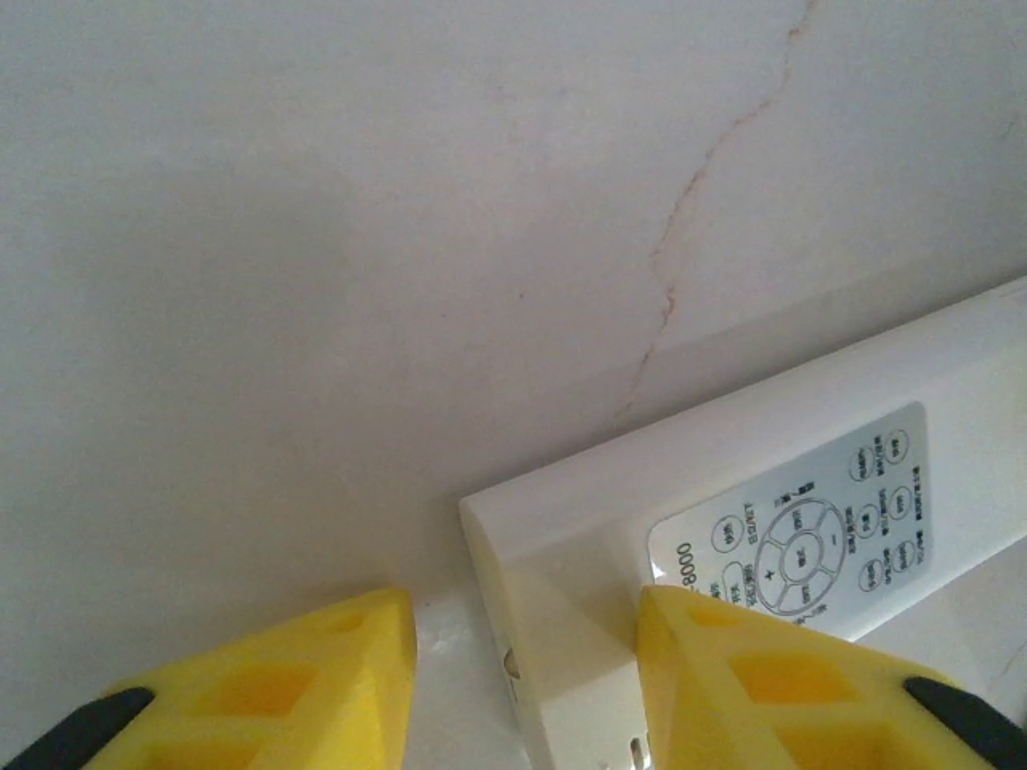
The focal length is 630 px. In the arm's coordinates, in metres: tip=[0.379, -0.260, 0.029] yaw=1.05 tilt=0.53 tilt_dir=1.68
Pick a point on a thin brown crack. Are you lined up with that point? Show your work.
Thin brown crack: at (799, 28)
Where the gripper would land: (525, 618)
Error right in the image ≈ 0.057 m
Error up in the image ≈ 0.092 m
Image right, in the arm's axes = (cos(yaw), sin(yaw)) = (cos(1.05), sin(1.05)) = (0.498, 0.867)
Image up, in the arm's axes = (-sin(yaw), cos(yaw)) = (-0.867, 0.498)
Move = error right × image right + error up × image up = 0.057 × (0.498, 0.867) + 0.092 × (-0.867, 0.498) = (-0.051, 0.095) m
New position = tip + move = (0.379, -0.260) + (-0.051, 0.095) = (0.328, -0.165) m
Distance to move = √((-0.051)² + 0.095²) = 0.108 m
Lined up (within 0.02 m)? 0.108 ≥ 0.02, so no
